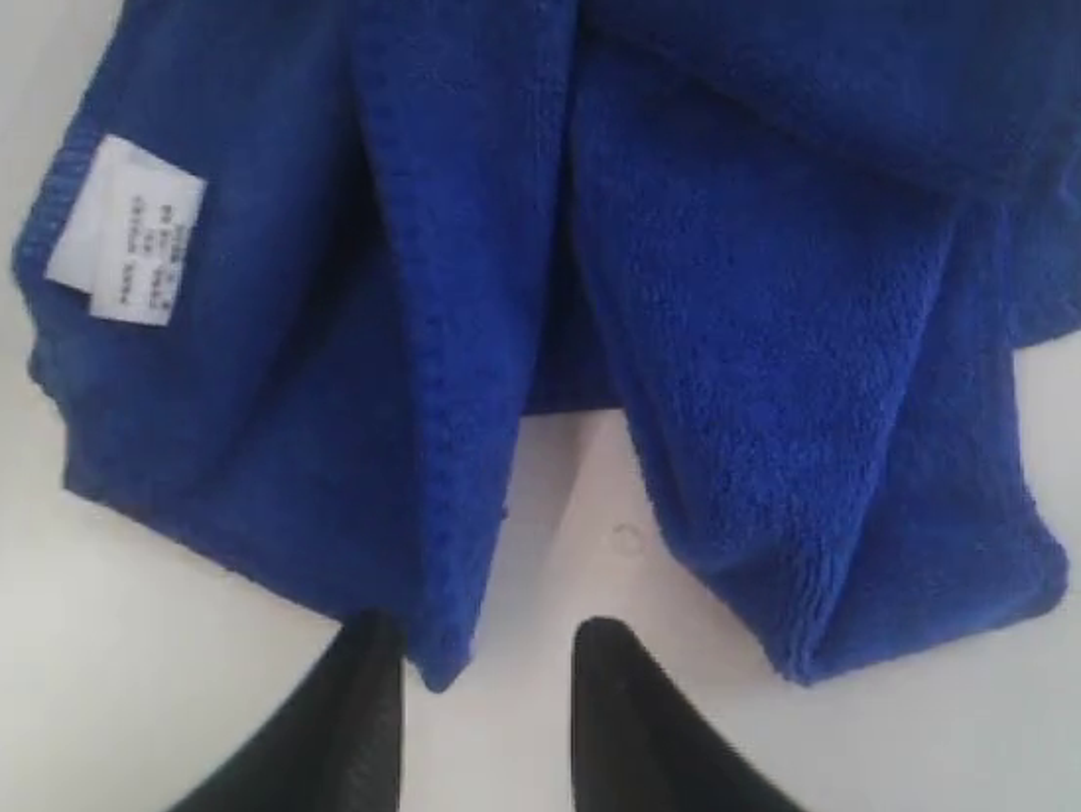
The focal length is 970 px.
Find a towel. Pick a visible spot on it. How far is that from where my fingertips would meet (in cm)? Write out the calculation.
Where the fingertips would meet: pixel (479, 690), depth ~ 12.0 cm
Towel: pixel (642, 294), depth ~ 15.7 cm
Ahead = object depth - fingertip depth = 15.7 - 12.0 = 3.7 cm
Right of the fingertips ~ 2.6 cm
Down from the fingertips ~ -5.4 cm
Total distance = sqrt(ahead**2 + right**2 + down**2) = sqrt(3.7**2 + 2.6**2 + (-5.4)**2) = 7.0 cm
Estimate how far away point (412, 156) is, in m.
0.151
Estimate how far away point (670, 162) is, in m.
0.160
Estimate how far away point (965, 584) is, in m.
0.151
